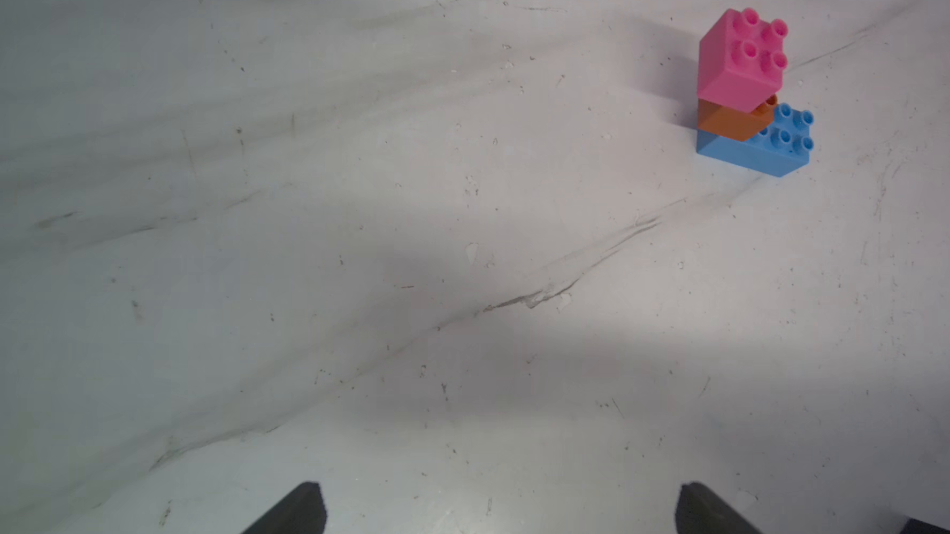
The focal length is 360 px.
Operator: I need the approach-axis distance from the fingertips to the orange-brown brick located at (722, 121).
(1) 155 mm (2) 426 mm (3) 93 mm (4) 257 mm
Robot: 1
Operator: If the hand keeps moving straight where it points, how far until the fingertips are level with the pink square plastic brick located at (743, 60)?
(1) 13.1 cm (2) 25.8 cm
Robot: 1
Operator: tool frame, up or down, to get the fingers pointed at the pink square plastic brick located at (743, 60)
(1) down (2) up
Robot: 2
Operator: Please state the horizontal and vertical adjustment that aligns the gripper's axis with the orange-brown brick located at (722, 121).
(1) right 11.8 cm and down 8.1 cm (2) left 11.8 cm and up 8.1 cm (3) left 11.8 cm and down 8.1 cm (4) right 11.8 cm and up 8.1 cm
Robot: 4
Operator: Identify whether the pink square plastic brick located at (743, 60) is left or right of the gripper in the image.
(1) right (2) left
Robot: 1
